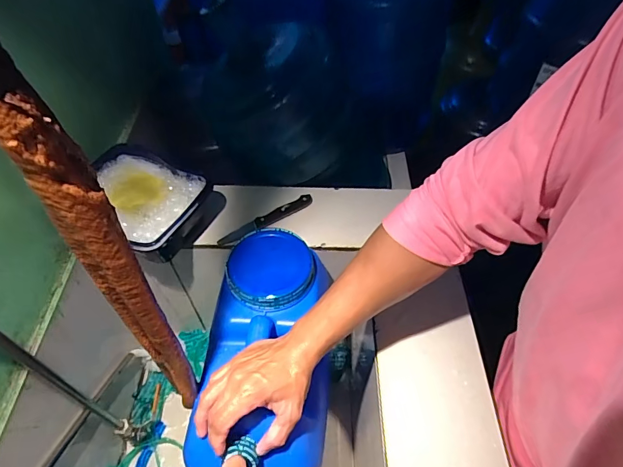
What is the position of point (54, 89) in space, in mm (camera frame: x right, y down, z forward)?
(-478, -268, 741)

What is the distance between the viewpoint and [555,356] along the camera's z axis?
0.318m

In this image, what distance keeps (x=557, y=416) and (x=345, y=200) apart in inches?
18.89

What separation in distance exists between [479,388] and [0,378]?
24.05 inches

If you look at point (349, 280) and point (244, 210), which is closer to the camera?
point (349, 280)

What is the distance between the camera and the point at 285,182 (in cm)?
74.6

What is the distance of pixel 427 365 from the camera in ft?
1.728

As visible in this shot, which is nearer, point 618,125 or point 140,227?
point 618,125

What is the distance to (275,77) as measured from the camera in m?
0.640

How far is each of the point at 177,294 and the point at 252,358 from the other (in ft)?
1.505

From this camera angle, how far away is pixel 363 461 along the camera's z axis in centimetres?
76.5

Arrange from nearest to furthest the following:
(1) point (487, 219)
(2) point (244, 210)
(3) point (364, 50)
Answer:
(1) point (487, 219)
(2) point (244, 210)
(3) point (364, 50)

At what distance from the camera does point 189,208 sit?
59.3 centimetres

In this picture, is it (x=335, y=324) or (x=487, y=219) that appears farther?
(x=335, y=324)

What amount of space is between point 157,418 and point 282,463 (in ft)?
1.635

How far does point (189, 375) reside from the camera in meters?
0.475

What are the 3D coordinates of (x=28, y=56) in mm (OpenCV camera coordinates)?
(-484, -303, 683)

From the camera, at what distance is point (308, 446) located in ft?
1.481

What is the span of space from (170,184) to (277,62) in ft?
0.854

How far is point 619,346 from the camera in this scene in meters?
0.246

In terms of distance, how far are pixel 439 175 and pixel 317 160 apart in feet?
1.230

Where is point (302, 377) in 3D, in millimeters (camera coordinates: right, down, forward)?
(-10, 155, 420)

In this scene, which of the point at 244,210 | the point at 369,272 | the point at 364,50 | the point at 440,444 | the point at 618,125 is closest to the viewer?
the point at 618,125
